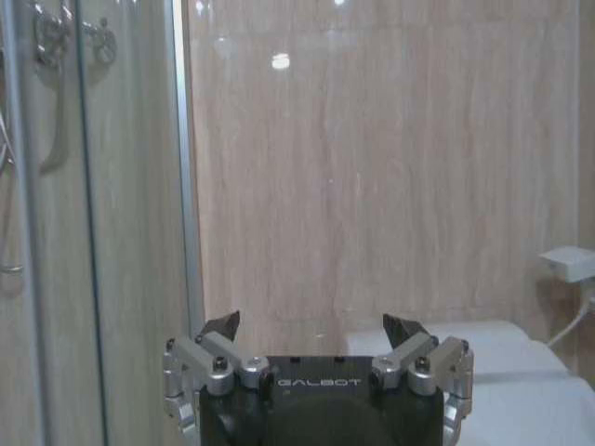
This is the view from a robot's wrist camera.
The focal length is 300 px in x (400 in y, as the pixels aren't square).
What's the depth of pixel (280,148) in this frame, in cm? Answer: 83.4 centimeters.
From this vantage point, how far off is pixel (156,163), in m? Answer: 0.703 meters.
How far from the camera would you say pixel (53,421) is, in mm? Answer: 419 millimeters.
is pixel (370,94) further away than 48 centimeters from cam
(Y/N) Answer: Y.
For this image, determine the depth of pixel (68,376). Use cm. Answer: 43.7 centimeters.
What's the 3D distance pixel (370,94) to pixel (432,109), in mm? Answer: 175 millimeters.
